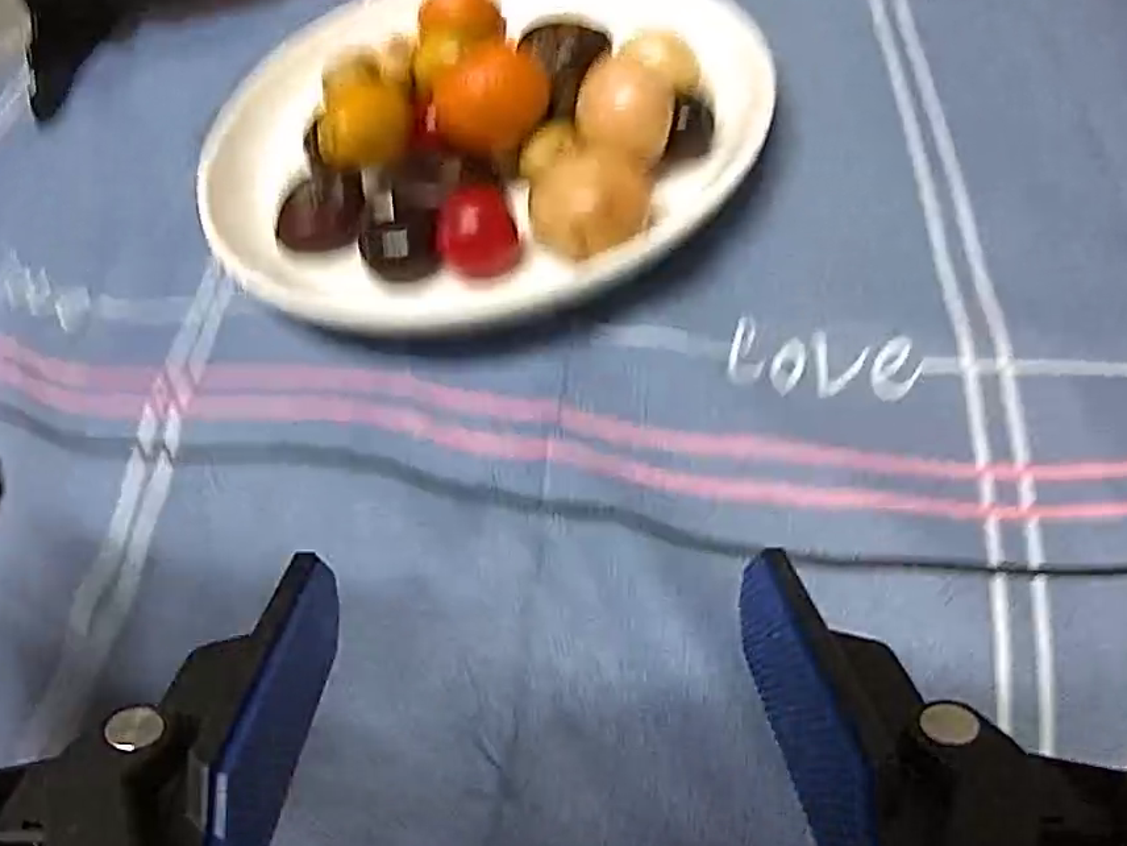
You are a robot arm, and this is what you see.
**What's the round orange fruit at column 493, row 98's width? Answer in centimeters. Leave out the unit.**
4.0

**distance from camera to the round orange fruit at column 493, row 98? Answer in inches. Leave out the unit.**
11.6

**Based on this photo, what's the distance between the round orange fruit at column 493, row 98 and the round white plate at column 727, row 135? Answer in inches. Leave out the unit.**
3.7

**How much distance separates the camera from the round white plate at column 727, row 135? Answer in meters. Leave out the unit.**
0.312

